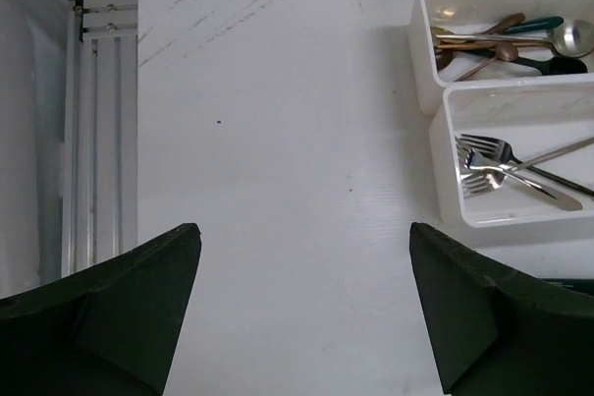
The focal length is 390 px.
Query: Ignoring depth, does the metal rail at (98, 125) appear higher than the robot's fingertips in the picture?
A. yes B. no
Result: A
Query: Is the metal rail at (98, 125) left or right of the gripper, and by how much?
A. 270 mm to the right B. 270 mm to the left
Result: B
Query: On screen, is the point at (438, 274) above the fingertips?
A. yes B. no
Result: B
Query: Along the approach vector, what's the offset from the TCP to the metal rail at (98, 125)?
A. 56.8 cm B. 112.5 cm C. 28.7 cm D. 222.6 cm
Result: C
